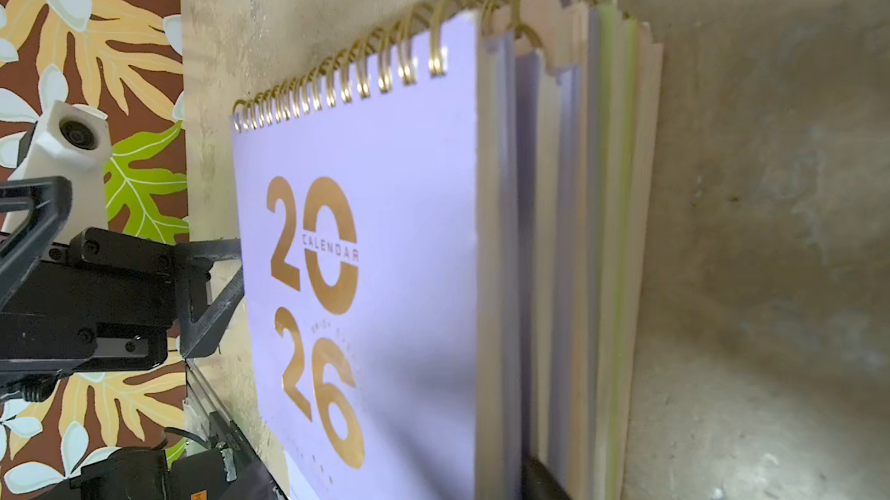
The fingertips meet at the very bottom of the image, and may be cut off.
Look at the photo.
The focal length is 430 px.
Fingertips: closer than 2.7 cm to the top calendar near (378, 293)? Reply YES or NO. NO
